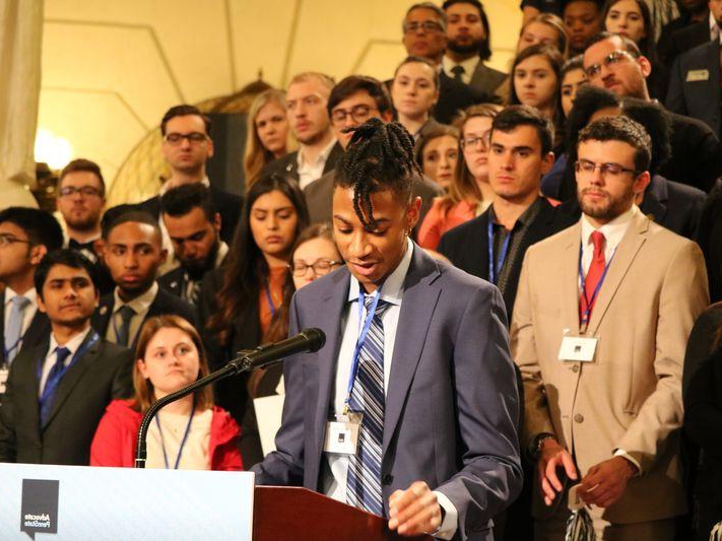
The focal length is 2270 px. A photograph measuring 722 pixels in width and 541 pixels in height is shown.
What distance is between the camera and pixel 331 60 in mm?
22048

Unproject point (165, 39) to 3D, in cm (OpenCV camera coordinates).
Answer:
(-192, -227, 2219)

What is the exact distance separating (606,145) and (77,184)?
5.65 m

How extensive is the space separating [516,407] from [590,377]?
7.75ft

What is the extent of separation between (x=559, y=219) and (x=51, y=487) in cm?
487

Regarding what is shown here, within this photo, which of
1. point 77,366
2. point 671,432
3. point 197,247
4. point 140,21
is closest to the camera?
point 671,432

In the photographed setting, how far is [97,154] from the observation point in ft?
73.6

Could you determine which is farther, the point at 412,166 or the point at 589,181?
the point at 589,181

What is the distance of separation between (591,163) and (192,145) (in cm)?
543

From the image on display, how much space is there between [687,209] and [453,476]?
429 centimetres

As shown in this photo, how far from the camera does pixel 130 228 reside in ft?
35.8

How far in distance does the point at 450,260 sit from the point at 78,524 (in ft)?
16.3

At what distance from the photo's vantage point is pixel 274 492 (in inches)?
159

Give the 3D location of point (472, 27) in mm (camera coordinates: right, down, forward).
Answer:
(749, -1627, 15201)

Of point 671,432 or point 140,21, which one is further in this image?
point 140,21

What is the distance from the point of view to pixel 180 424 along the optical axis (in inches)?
336

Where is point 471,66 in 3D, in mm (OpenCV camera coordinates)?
(733, -1352, 15022)

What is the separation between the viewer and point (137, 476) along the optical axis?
4.00m

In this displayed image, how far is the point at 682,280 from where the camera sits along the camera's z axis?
24.4ft

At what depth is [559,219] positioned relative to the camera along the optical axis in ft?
28.6

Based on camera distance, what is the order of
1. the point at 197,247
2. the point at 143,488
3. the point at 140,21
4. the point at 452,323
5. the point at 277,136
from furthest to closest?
the point at 140,21 → the point at 277,136 → the point at 197,247 → the point at 452,323 → the point at 143,488

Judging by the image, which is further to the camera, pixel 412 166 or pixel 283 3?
pixel 283 3

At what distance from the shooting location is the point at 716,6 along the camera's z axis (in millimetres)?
12300
